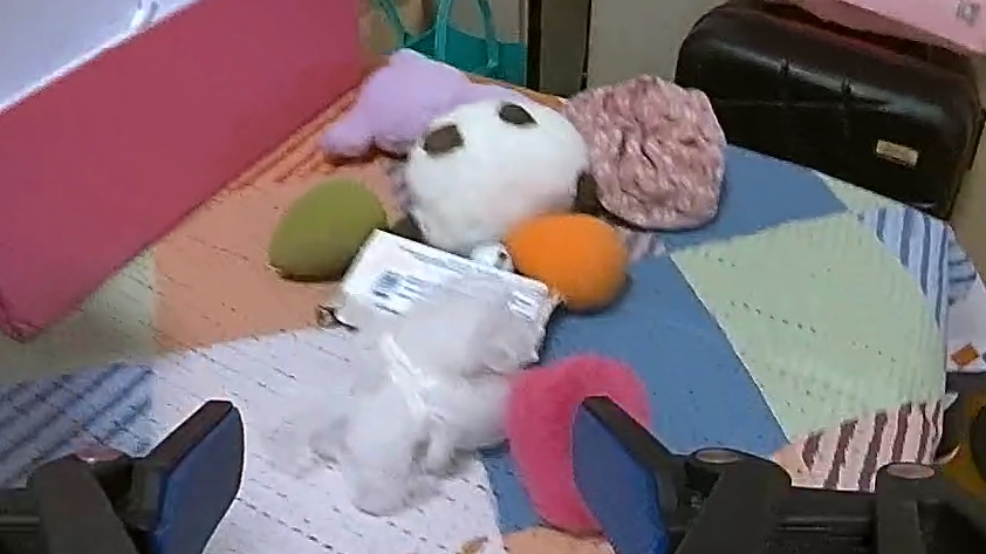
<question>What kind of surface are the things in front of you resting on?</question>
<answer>They are resting on a cloth with a multicoloured patchwork pattern.</answer>
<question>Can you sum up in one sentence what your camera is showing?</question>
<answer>My camera shows several soft, colourful items, including a panda plush and a fluffy white toy, lying on a patchwork-patterned cloth in front of my gripper.</answer>
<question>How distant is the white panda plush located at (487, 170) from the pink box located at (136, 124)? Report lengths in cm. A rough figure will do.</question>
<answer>16 centimeters.</answer>
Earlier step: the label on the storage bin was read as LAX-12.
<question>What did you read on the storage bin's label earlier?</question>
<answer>It read LAX-12.</answer>
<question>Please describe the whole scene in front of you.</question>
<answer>A fluffy white toy lies near the front, with a bright pink fuzzy item to its right and a white packet with a barcode-like label behind it. Farther back are green and orange rounded items, a panda plush, a lilac soft item and a pink patterned bunched fabric item. A large pink box-like object stands on the left, a black case is at the back right, and my two gripper jaws show at the bottom.</answer>
